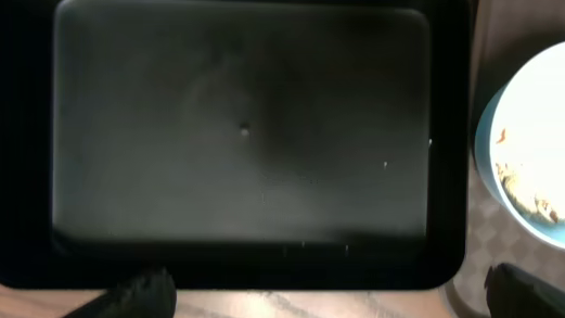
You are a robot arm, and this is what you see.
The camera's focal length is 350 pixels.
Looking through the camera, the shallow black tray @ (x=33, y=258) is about 21.3 cm away.
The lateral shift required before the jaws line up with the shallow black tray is 18.0 cm left.
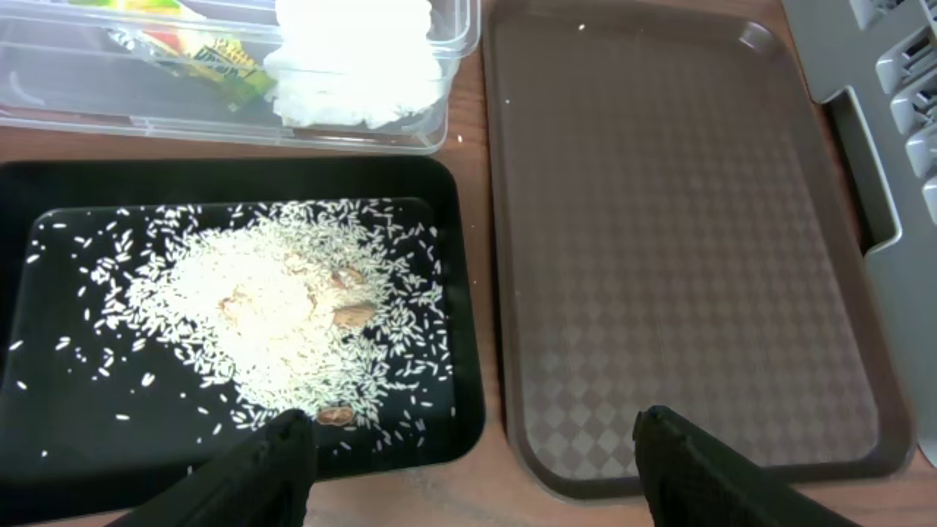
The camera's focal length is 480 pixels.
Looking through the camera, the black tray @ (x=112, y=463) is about 25.1 cm away.
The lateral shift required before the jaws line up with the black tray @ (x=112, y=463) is 19.2 cm left.
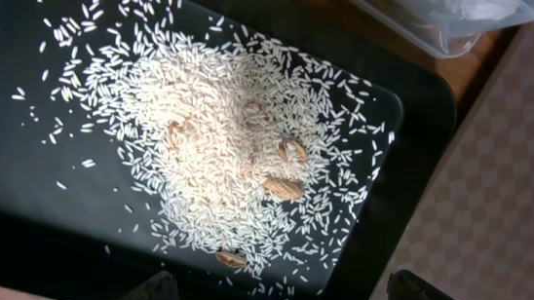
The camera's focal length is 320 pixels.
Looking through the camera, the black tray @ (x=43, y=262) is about 18.2 cm away.
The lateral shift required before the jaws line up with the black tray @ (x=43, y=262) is 13.8 cm left.
